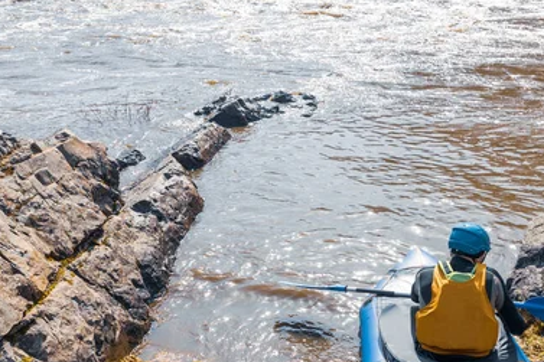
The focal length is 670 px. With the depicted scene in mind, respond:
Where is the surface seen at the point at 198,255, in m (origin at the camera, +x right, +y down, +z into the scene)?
(-0.88, 0.90, 8.12)

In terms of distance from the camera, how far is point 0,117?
44.1ft

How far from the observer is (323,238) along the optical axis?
8.54 metres

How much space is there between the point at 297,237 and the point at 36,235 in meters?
3.28

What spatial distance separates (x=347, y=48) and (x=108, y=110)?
8350 millimetres

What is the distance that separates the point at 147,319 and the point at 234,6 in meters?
21.4

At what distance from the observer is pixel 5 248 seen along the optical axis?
6.00 meters

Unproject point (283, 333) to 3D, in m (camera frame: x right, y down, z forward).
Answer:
(0.11, 1.51, 6.57)

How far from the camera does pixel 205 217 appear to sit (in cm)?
924

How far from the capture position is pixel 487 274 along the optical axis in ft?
17.0

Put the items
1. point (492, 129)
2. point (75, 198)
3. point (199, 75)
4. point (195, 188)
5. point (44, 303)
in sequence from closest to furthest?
point (44, 303), point (75, 198), point (195, 188), point (492, 129), point (199, 75)

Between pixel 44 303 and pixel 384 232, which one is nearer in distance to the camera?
pixel 44 303

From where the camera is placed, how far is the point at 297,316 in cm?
687

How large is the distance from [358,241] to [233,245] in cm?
158

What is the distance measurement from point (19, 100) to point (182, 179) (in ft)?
22.5

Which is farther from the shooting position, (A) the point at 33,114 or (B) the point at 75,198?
(A) the point at 33,114

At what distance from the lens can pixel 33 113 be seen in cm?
1376

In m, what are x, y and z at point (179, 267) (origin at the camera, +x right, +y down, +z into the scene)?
(-1.06, 1.01, 7.85)

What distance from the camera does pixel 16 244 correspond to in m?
6.16

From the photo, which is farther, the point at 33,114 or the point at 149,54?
the point at 149,54

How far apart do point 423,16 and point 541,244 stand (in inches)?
754

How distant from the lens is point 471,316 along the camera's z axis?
4969 mm

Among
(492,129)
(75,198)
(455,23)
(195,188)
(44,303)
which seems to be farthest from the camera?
(455,23)
